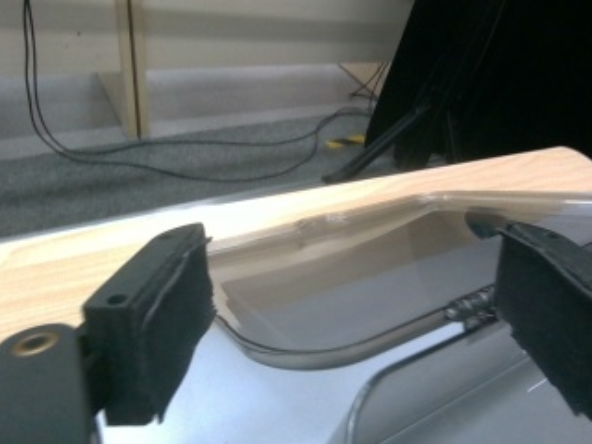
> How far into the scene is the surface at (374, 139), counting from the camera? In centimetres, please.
roughly 140.9 cm
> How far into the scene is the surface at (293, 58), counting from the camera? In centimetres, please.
roughly 141.2 cm
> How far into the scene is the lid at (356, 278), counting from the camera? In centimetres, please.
roughly 24.5 cm
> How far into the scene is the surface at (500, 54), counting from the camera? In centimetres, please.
roughly 117.5 cm
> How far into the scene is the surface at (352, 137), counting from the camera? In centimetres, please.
roughly 164.3 cm
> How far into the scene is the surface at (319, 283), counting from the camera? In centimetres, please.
roughly 23.6 cm
